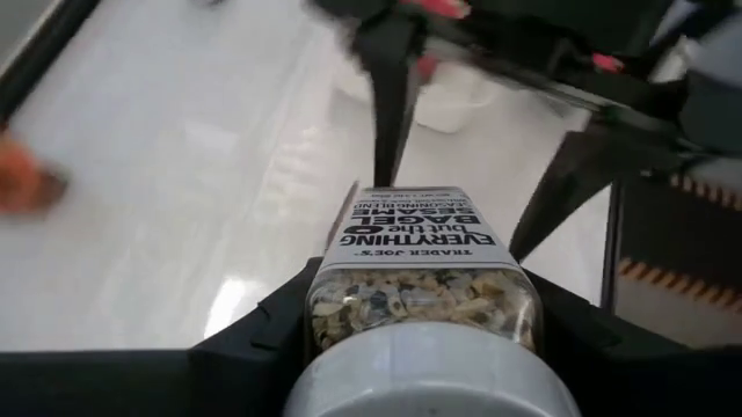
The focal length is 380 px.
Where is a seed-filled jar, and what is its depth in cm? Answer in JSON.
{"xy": [419, 266], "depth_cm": 7.6}
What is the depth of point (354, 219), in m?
0.104
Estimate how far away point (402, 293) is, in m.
0.071
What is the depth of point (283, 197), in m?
0.440
